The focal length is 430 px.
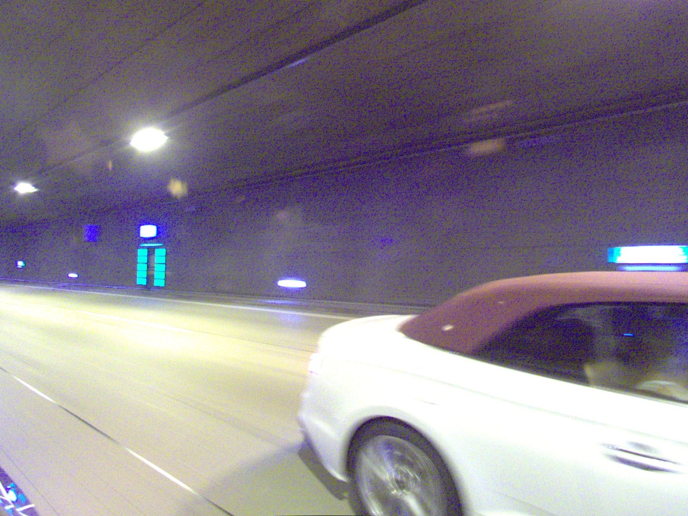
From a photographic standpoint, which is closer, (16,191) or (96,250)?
(16,191)

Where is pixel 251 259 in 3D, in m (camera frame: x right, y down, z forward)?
(-3.49, 0.07, 16.03)

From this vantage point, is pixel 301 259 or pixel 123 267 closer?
pixel 301 259

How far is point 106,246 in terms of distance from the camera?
24122 mm

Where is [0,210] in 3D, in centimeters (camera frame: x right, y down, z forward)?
(-2061, -278, 2510)

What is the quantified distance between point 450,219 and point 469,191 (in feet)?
2.77

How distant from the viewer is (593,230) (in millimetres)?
8997

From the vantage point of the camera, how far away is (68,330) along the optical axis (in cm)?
994

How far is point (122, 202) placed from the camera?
2140 centimetres

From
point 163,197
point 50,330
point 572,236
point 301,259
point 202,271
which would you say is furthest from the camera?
point 163,197

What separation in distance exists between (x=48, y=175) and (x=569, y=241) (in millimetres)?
16832

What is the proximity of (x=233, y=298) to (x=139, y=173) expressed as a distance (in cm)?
565

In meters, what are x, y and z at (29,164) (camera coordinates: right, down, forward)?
(-10.69, -3.11, 14.24)

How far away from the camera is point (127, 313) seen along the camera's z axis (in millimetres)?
13466

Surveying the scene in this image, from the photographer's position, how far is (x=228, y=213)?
17.2 meters

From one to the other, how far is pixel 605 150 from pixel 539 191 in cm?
145

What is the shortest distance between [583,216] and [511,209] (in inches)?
58.3

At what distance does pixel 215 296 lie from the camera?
17.4 metres

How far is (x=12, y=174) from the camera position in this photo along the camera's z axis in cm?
1578

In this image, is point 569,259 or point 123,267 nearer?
point 569,259

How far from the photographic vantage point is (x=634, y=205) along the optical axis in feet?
28.4

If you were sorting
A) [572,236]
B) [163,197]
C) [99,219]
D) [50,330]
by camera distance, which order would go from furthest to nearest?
[99,219] → [163,197] → [50,330] → [572,236]

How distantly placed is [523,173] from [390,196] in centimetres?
363
